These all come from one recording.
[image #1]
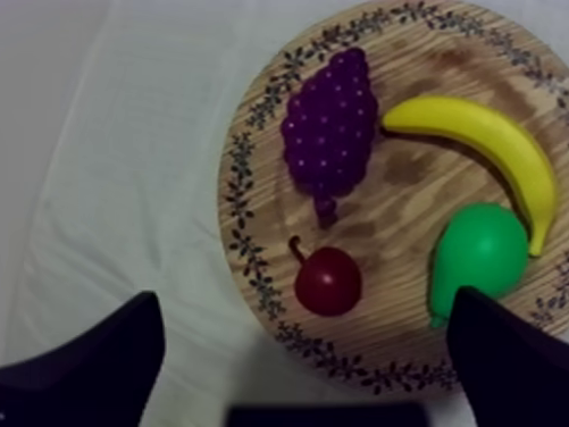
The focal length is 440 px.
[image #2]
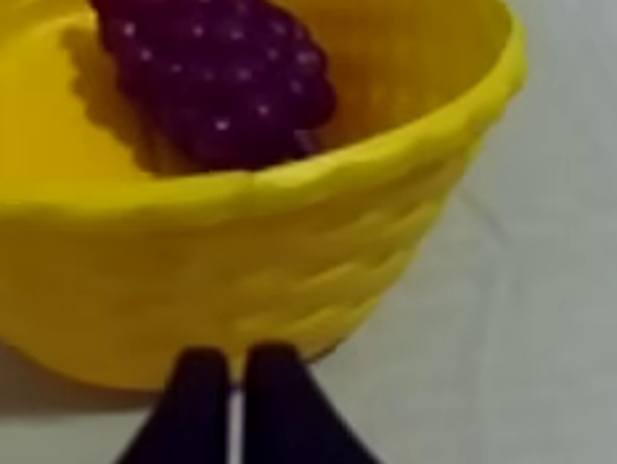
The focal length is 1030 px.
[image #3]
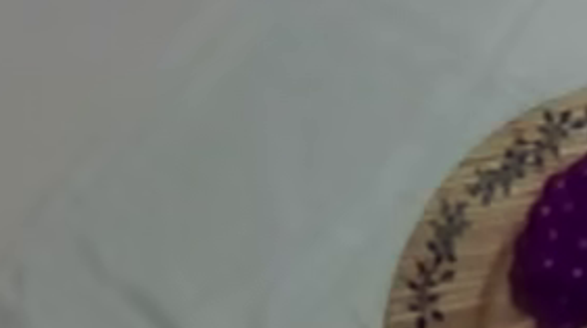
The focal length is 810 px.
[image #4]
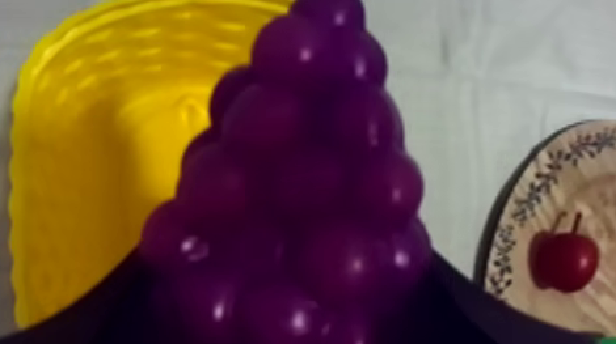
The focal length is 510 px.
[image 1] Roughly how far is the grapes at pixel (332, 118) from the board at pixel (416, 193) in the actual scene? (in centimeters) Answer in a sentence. The Euclidean distance from the grapes at pixel (332, 118) to the board at pixel (416, 193) measures 9.0 cm.
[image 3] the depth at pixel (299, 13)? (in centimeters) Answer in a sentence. Pixel (299, 13) sits 59.2 cm from the camera.
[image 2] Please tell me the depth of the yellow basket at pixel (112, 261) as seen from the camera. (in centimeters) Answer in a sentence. The distance between the camera and the yellow basket at pixel (112, 261) comes out to 25.7 cm.
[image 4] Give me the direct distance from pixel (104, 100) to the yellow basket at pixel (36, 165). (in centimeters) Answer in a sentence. The estimated distance from the yellow basket at pixel (36, 165) to pixel (104, 100) is 9.7 cm.
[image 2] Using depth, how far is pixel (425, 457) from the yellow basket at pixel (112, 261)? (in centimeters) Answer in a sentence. The estimated distance from the yellow basket at pixel (112, 261) to pixel (425, 457) is 13.3 cm.
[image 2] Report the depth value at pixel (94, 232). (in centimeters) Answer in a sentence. From the lens, pixel (94, 232) is about 24.7 cm away.
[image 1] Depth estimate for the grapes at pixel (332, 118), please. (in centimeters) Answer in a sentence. From where the picture was taken, the grapes at pixel (332, 118) are about 30.8 cm away.
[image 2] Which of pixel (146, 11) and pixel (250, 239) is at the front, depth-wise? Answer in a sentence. Comparing pixel (146, 11) with pixel (250, 239), the nearer to the camera is pixel (250, 239).
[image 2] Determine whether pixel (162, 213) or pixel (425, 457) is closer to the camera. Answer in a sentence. Looking at pixel (162, 213) and pixel (425, 457), the camera sits closer to pixel (162, 213).
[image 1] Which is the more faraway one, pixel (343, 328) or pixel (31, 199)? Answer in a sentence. Of the two, pixel (343, 328) and pixel (31, 199), the farther is pixel (31, 199).
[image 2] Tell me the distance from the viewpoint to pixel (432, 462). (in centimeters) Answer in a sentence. In camera coordinates, pixel (432, 462) has a depth of 32.9 cm.
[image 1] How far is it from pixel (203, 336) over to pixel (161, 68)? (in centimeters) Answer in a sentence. The real-world distance between pixel (203, 336) and pixel (161, 68) is approximately 27.4 cm.
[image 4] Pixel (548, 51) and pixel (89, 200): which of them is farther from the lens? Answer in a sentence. Comparing pixel (548, 51) with pixel (89, 200), the object at greater depth is pixel (548, 51).
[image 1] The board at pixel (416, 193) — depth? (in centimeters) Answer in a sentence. The distance between the lens and the board at pixel (416, 193) is 33.3 cm.
